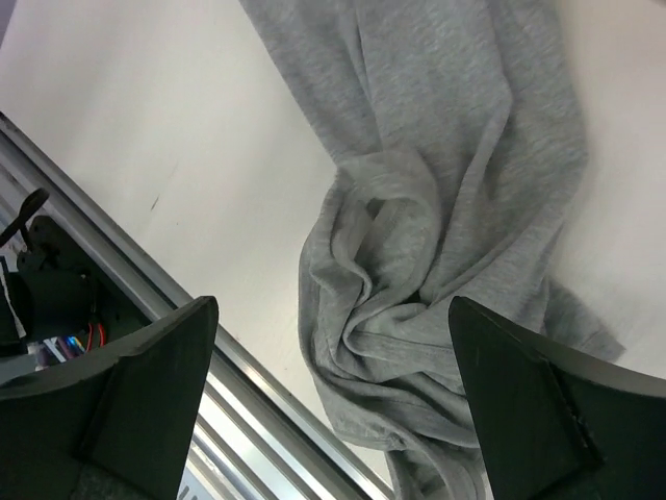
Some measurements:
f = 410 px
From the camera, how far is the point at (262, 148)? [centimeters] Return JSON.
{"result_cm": 31.5}
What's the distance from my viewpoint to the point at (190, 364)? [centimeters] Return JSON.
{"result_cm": 12.4}
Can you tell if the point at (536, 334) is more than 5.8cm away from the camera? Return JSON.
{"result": true}
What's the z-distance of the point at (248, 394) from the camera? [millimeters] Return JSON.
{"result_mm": 332}
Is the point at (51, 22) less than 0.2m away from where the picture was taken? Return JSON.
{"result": false}
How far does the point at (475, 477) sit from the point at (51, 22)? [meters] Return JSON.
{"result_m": 0.543}
